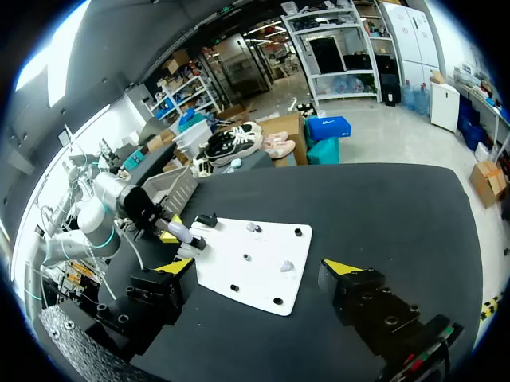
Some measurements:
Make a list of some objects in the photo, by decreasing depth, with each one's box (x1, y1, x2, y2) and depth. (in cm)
- cardboard box: [147, 129, 175, 153]; 208.2 cm
- teal box: [123, 150, 144, 171]; 172.9 cm
- white plastic bin: [174, 120, 212, 159]; 165.2 cm
- teal box: [307, 138, 339, 165]; 112.9 cm
- cardboard box: [260, 113, 308, 166]; 112.3 cm
- blue box: [308, 116, 351, 141]; 110.7 cm
- pink shoe: [265, 131, 289, 142]; 97.4 cm
- pink shoe: [264, 141, 296, 159]; 87.9 cm
- black sneaker: [208, 122, 262, 146]; 83.6 cm
- black sneaker: [205, 132, 263, 167]; 77.6 cm
- gray plastic basket: [142, 166, 198, 215]; 47.0 cm
- white rectangular board: [178, 218, 312, 316]; 26.4 cm

